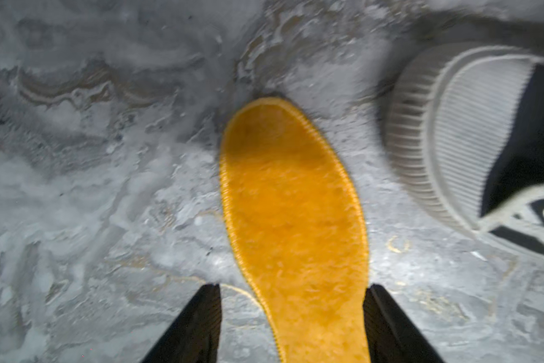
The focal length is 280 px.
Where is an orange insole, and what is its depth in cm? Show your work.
Pixel: (293, 211)
Edges: (241, 270), (367, 243)
Size in pixels = sqrt((367 - 241)**2 + (270 - 243)**2) = 129 px
Real size ~ 7.5 cm
Distance = focal length * real size / size in pixels = 280 * 7.5 / 129 = 16.3 cm
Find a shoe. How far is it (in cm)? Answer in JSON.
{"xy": [543, 155], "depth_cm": 12.7}
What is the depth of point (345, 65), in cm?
16.1
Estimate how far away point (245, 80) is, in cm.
16.0
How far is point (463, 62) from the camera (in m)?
0.127
